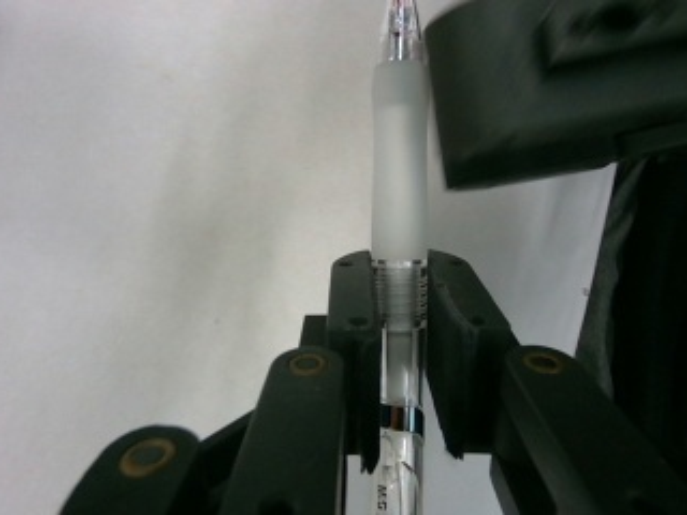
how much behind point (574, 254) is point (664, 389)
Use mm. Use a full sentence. The range offset of point (664, 389) beyond point (574, 254) is 66 mm.
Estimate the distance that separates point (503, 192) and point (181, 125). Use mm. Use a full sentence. Going straight from point (503, 192) to point (181, 125) covers 129 mm.
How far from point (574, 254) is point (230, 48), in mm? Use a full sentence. Point (230, 48) and point (574, 254) are 162 mm apart.
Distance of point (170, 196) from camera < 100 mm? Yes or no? no
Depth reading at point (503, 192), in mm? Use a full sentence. Measured from the camera, point (503, 192) is 191 mm away.
